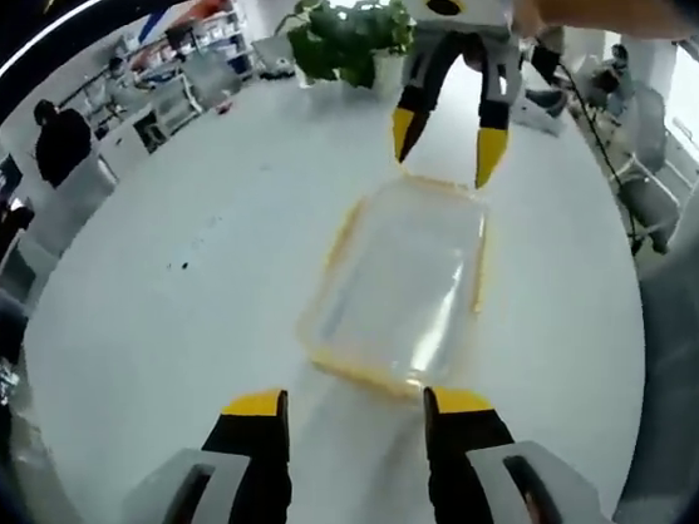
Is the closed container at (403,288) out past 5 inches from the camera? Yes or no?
yes
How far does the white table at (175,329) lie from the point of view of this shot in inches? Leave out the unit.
9.8
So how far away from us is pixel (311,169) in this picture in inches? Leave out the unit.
15.2
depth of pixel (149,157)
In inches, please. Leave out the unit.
24.8
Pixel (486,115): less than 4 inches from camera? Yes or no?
no
